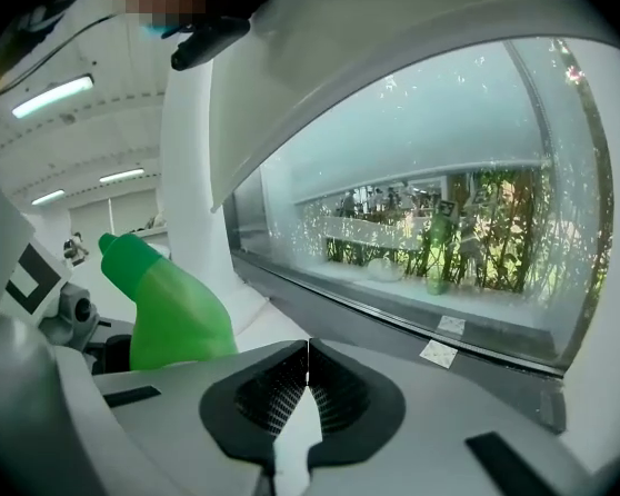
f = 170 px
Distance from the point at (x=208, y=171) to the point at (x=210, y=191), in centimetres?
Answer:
7.9 cm.
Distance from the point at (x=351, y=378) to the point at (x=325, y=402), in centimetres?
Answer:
3.6 cm.
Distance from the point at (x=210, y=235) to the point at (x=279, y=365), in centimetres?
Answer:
64.7 cm.
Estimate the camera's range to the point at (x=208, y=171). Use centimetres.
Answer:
55.3 cm.
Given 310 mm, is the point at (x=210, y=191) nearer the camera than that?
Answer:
No.
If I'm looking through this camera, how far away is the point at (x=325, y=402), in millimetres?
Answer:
77 mm.
